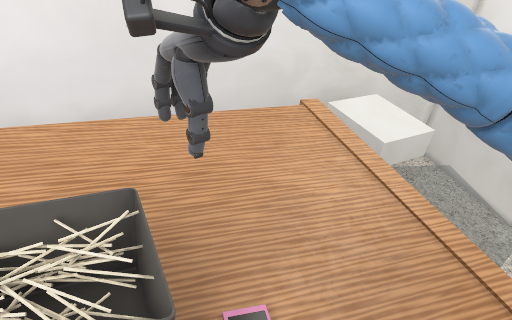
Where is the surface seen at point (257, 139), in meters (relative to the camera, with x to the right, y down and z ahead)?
(0.005, -0.068, 1.331)

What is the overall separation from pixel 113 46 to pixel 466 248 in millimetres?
1496

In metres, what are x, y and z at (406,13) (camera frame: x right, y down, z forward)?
(0.097, -0.094, 0.259)

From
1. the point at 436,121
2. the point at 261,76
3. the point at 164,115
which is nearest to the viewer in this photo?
the point at 164,115

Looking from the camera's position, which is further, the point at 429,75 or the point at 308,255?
the point at 308,255

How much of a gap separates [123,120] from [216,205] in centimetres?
49.6

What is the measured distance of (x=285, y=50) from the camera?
2033mm

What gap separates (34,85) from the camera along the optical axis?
5.456 feet

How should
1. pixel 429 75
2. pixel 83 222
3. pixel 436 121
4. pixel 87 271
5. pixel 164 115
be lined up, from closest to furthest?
pixel 429 75 < pixel 164 115 < pixel 87 271 < pixel 83 222 < pixel 436 121

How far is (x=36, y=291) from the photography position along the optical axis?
0.763 metres

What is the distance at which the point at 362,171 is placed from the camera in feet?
4.133

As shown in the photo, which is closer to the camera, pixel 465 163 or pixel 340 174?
pixel 340 174

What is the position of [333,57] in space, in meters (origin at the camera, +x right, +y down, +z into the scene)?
(0.419, -0.555, 2.175)

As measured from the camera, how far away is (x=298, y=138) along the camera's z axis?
137.2 cm

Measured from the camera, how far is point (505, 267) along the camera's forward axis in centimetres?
205.2

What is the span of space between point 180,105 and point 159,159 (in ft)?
2.359

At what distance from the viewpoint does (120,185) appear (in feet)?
3.453

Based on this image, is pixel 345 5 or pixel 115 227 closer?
pixel 345 5

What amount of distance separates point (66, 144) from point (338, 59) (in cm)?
152.1

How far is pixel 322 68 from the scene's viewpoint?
218.9cm

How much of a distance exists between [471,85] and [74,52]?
5.519ft

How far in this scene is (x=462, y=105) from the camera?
29.1 centimetres

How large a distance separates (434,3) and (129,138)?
3.598ft
